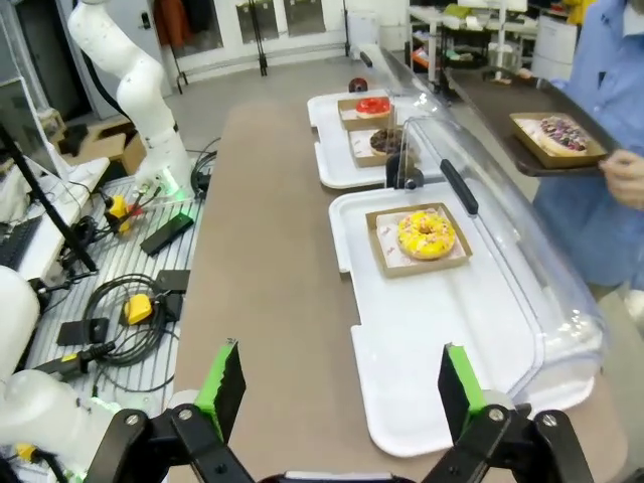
1. Find the depth of pixel 328,45.
4.06m.
2. Is the yellow donut out past 0.3m from the camera? True or false?
True.
